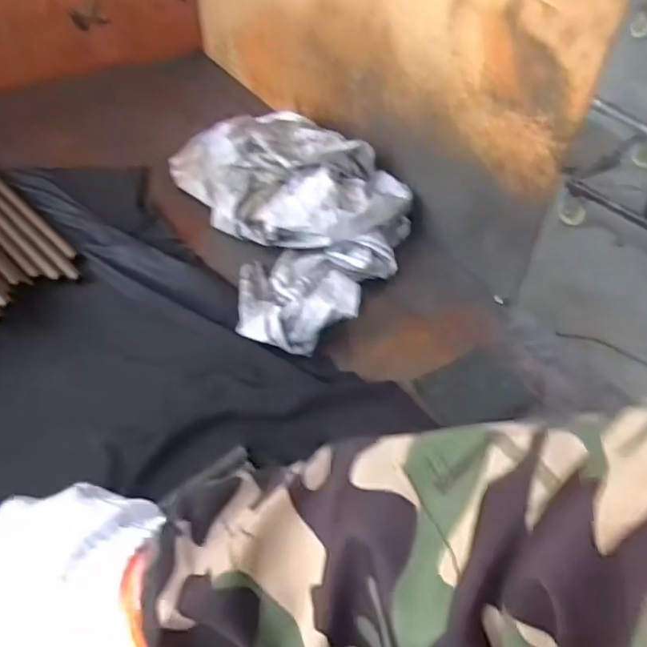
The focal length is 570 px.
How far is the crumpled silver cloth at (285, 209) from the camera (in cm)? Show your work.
Edge pixels: (178, 188), (409, 188)
True size ≈ 25.2 cm
Apparent size = 409 - 178 = 231 px
Depth = focal length · true size / apparent size = 570 · 25.2 / 231 = 62.2 cm
